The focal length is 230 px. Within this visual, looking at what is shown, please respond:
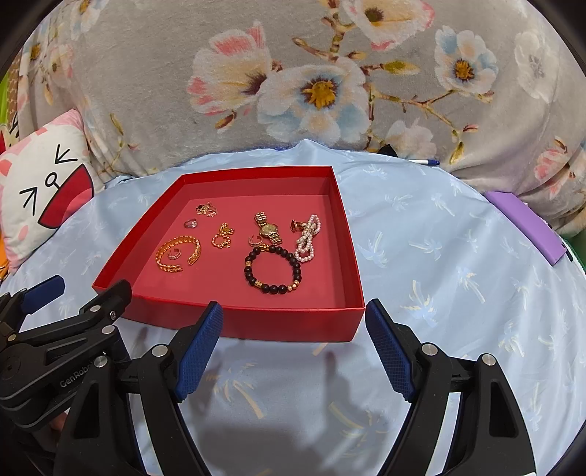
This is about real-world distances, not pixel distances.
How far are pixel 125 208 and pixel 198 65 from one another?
1.009 feet

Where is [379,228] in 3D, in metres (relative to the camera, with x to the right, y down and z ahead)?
(0.109, -0.022, 0.275)

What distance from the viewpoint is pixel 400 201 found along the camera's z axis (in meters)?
0.31

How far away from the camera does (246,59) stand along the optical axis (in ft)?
0.98

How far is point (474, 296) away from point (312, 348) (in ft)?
0.62

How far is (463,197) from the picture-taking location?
344 mm

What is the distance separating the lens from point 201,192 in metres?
0.34

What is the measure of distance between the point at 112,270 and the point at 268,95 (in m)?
0.39

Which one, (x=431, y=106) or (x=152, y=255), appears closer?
(x=152, y=255)

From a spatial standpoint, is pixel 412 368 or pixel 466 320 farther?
pixel 466 320

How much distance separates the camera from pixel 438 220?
0.29m

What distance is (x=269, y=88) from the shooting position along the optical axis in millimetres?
351

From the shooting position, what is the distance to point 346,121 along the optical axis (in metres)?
0.40

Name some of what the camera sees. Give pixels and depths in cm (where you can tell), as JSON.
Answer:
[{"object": "dark bead bracelet", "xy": [273, 271]}, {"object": "pearl strand", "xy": [308, 238]}, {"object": "silver ring", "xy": [190, 222]}, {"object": "grey flowered blanket", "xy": [293, 81], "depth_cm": 33.7}, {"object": "gold bangle", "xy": [180, 253]}, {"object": "shallow red box", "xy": [234, 322], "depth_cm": 15.3}]

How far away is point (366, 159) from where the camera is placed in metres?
0.41

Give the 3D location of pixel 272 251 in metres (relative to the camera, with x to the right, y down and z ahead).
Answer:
(-0.024, 0.006, 0.250)

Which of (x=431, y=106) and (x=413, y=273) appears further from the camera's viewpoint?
(x=431, y=106)

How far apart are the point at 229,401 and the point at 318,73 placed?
18.56 inches
